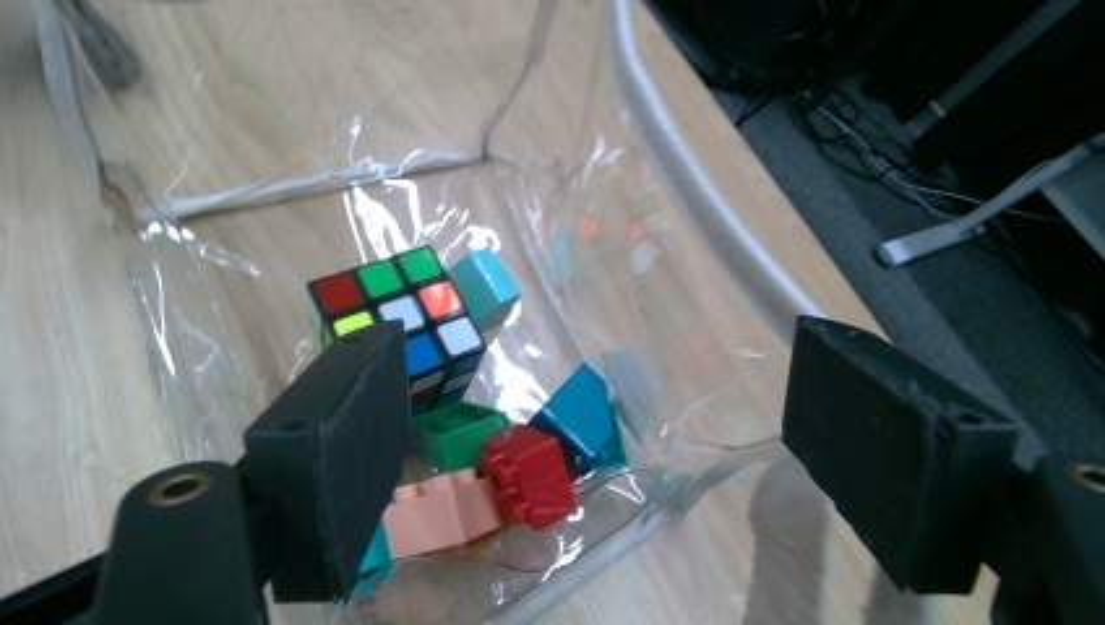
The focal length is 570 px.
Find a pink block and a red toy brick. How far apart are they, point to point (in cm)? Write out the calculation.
Pink block: pixel (444, 511), depth ≈ 20.1 cm
Red toy brick: pixel (522, 464), depth ≈ 21.5 cm
Difference across the image ≈ 3.0 cm
Depth difference = 21.5 − 20.1 = 1.4 cm
Straight-line distance = √(difference across the image² + depth difference²) = √(3.0² + 1.4²) = 3.3 cm
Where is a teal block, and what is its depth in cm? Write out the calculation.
Pixel: (486, 282)
Opposite edges: (469, 254), (505, 320)
Size in pixels = √((505 − 469)² + (320 − 254)²) = 75 px
Actual size ≈ 3.9 cm
Distance from the camera = focal length × actual size ÷ size in pixels = 570 × 3.9 ÷ 75 = 29.6 cm
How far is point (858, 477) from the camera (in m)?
0.078
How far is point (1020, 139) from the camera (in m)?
1.663
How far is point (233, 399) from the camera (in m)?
0.248
